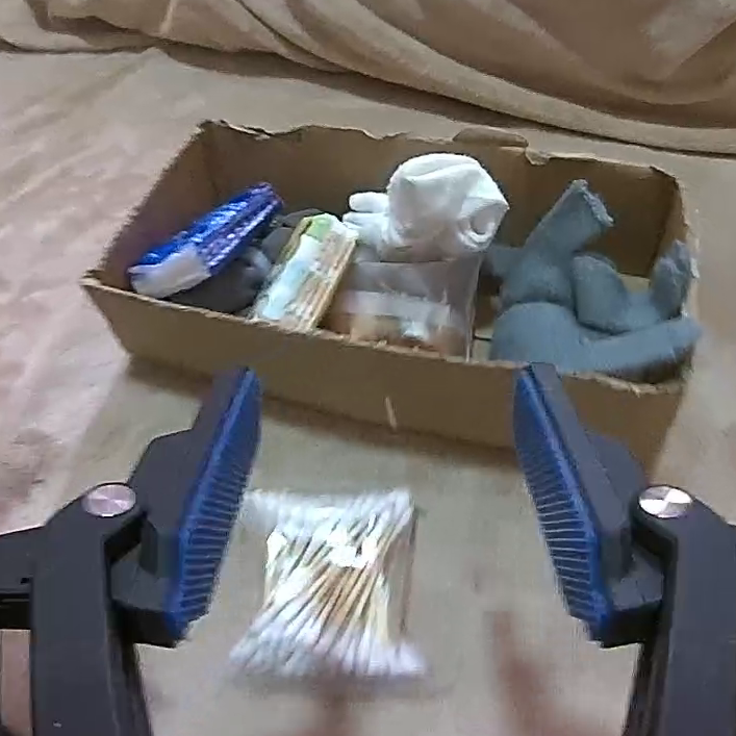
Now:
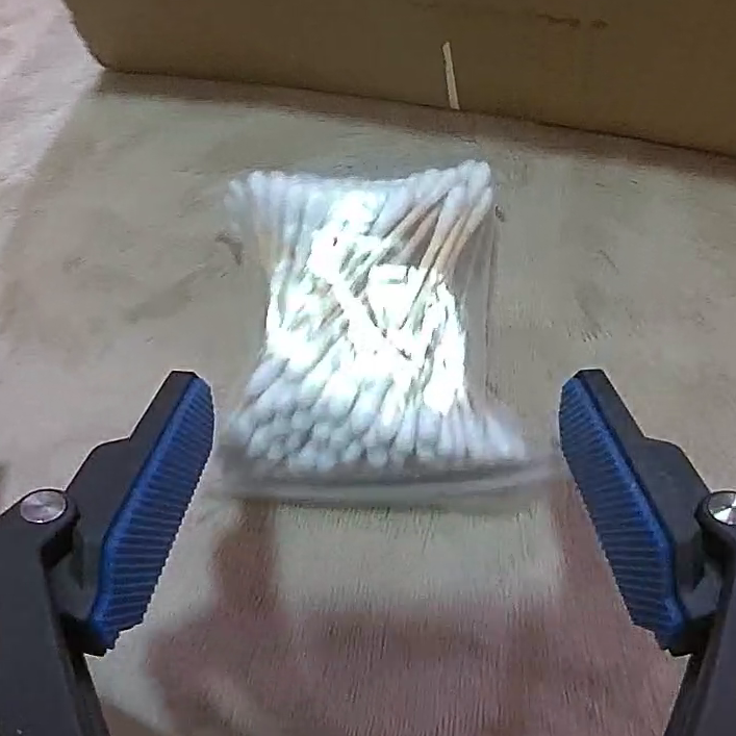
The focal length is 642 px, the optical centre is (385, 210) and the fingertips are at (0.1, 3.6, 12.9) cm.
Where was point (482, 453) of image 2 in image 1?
[397, 669]
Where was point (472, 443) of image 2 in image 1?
[390, 664]
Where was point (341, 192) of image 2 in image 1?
[312, 509]
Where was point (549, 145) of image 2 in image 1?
[461, 458]
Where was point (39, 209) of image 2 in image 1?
[88, 472]
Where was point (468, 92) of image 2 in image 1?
[404, 422]
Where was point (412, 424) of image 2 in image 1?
[354, 652]
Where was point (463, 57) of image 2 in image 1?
[399, 406]
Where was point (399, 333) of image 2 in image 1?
[347, 599]
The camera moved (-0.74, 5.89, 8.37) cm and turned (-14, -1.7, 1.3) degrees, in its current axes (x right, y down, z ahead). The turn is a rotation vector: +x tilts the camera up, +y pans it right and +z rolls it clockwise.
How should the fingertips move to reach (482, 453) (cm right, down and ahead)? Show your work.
Same point in image 1: (397, 669)
Lens distortion: large, but it mostly cancels out here
Without the rotation = (397, 669) rotated by (14, 1.7, -1.3) degrees = (421, 464)
Shift in x = 421 − 482 = -61 px
Pixels from centre = 421 − 385 = 36 px
Depth = (focal length × move right − pixels from centre × move ahead) ÷ shift = (642 × (-0.74) − 36 × 8.37) ÷ (-61) = (-475.08 − 301.32) ÷ (-61) = -776.4 ÷ (-61) = 12.7 cm
Right of the camera ≈ 2.0 cm
Down from the camera ≈ 5.1 cm
Offset = (right, down, depth) − fingertips = (2.0, 5.1, 12.7) − (0.1, 3.6, 12.9) = (1.9, 1.5, -0.2) cm
Would closing now pinch that exact spot? maybe
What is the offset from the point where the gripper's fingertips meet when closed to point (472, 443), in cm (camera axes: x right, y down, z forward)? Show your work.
Same point in image 1: (390, 664)
Lens distortion: large, but it mostly cancels out here
Without the rotation = (390, 664) rotated by (14, 1.7, -1.3) degrees = (415, 460)
Shift in x = 415 − 472 = -57 px
Pixels from centre = 415 − 385 = 30 px
Depth = (focal length × move right − pixels from centre × move ahead) ÷ shift = (642 × (-0.74) − 30 × 8.37) ÷ (-57) = (-475.08 − 251.1) ÷ (-57) = -726.18 ÷ (-57) = 12.7 cm
Right of the camera ≈ 1.8 cm
Down from the camera ≈ 4.9 cm
Offset = (right, down, depth) − fingertips = (1.8, 4.9, 12.7) − (0.1, 3.6, 12.9) = (1.7, 1.3, -0.2) cm
Would closing now pinch that exact spot? maybe
